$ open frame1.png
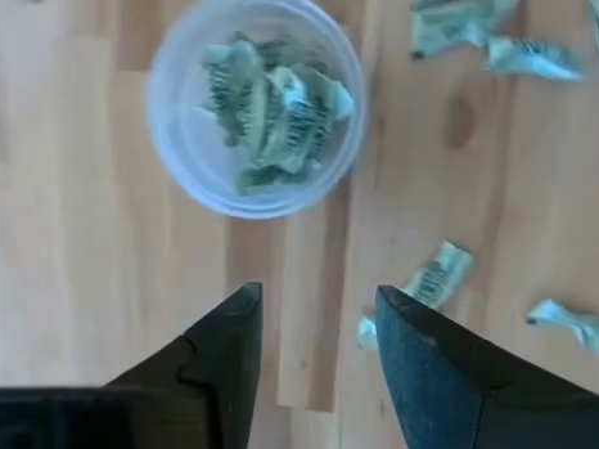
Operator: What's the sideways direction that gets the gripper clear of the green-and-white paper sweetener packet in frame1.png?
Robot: Left.
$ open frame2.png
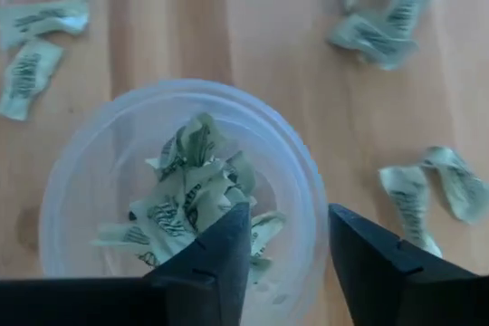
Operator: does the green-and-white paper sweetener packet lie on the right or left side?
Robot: Left.
